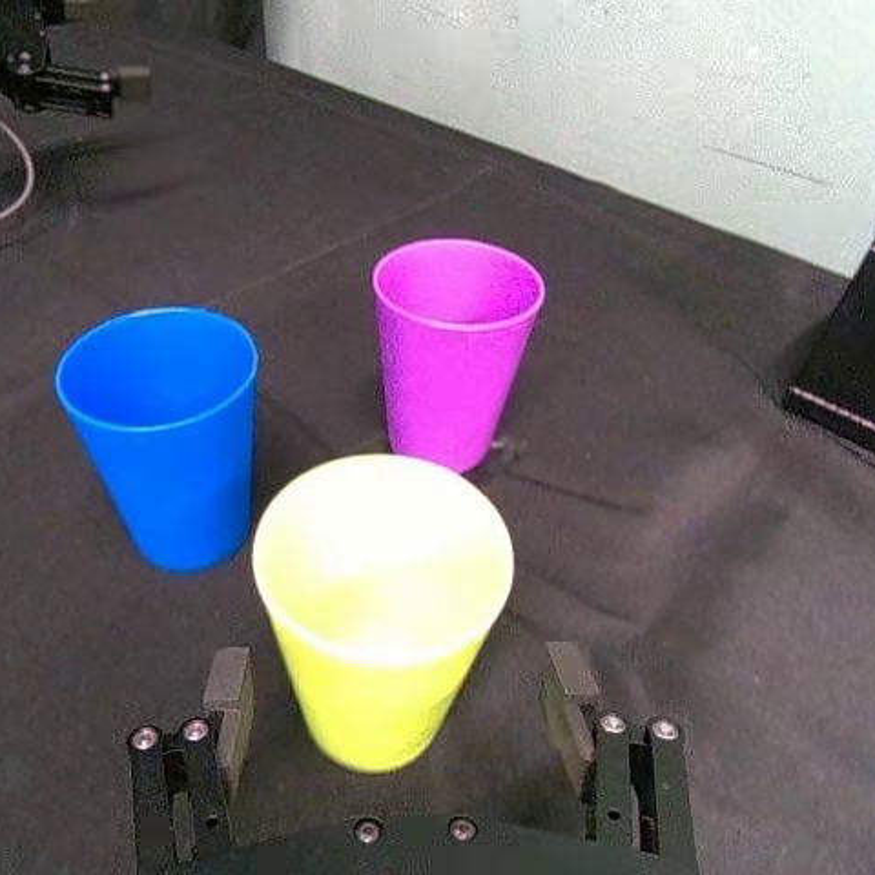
true distance the blue cup at pixel column 155, row 383 to the yellow-green cup at pixel column 383, row 556 ... 112 mm
depth order the blue cup at pixel column 155, row 383 vs the yellow-green cup at pixel column 383, row 556 - farther ... The blue cup
width (the blue cup at pixel column 155, row 383) ... 54 mm
the blue cup at pixel column 155, row 383 span ... 92 mm
